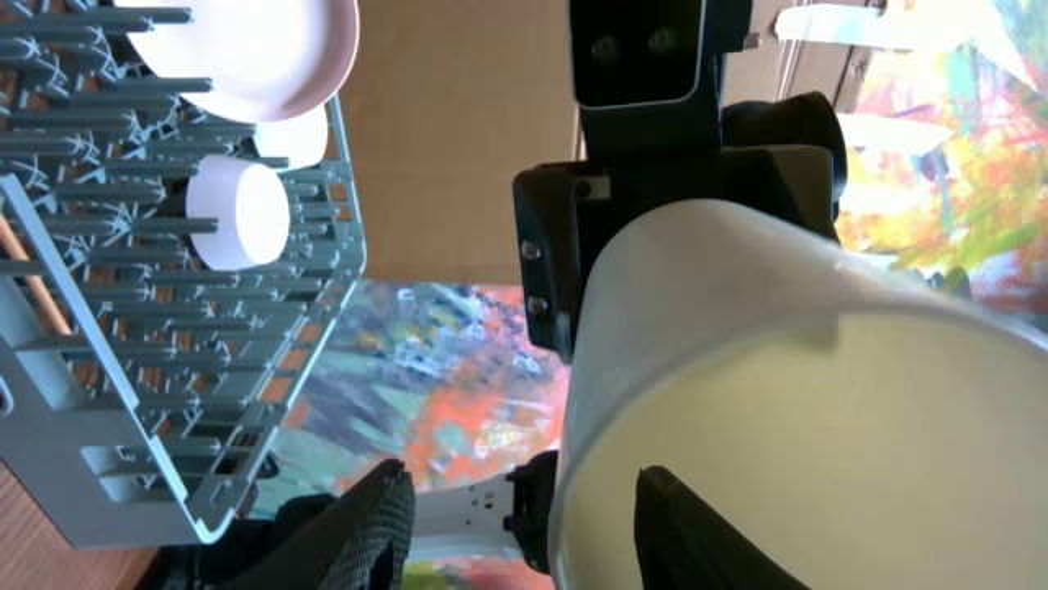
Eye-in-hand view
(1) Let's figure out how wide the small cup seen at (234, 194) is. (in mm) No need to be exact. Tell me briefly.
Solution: Roughly 97 millimetres.
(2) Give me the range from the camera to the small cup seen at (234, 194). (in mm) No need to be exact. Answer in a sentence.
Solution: The depth is 479 millimetres.
